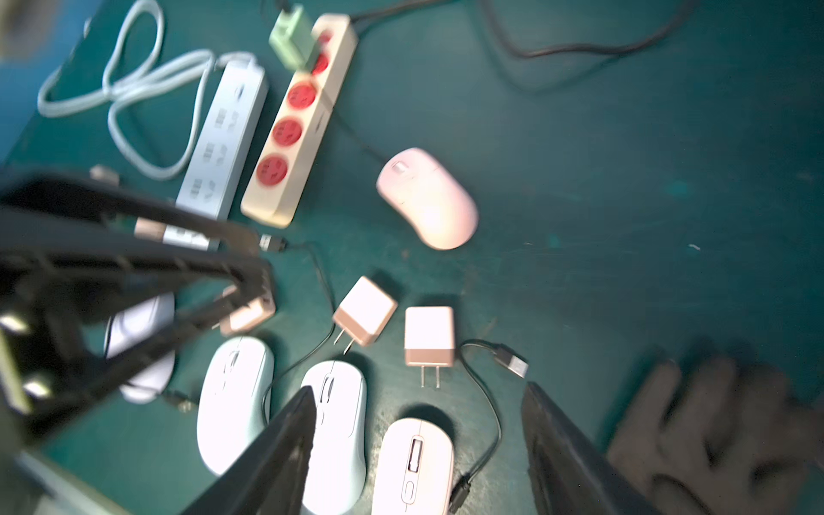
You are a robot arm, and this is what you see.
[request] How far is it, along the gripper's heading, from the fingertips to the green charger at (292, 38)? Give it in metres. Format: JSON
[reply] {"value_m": 0.298}
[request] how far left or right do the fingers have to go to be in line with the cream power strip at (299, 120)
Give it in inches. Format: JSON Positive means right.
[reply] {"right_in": -5.3}
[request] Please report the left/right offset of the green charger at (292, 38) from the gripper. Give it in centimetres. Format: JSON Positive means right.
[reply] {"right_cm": -13.4}
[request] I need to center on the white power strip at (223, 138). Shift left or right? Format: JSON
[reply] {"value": "left"}
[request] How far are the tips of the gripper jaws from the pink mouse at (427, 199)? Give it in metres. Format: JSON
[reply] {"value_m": 0.204}
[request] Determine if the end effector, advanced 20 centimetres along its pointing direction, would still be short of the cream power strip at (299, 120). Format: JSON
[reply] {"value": true}
